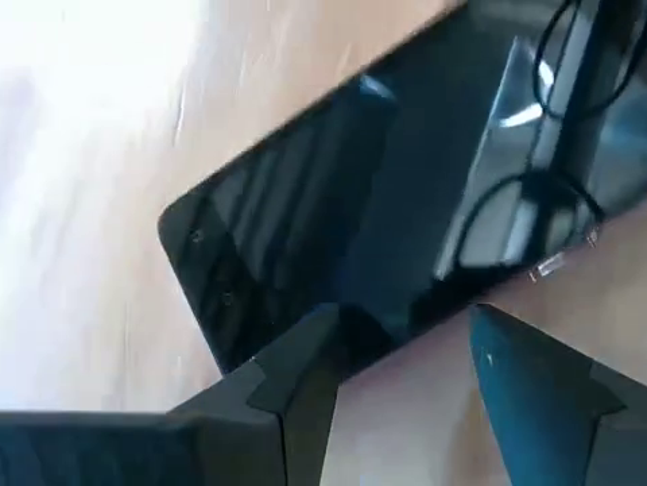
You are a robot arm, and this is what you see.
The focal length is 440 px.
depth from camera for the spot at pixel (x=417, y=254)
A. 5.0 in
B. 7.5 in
A.

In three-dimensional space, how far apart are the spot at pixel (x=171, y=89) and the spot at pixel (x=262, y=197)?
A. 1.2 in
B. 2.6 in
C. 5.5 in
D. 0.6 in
B.

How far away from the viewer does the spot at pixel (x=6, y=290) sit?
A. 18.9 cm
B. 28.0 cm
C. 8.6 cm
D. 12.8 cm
A.

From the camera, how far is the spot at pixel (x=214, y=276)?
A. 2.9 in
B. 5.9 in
B.

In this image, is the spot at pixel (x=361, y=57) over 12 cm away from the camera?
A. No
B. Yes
B.

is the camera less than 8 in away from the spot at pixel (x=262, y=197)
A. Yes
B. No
A.

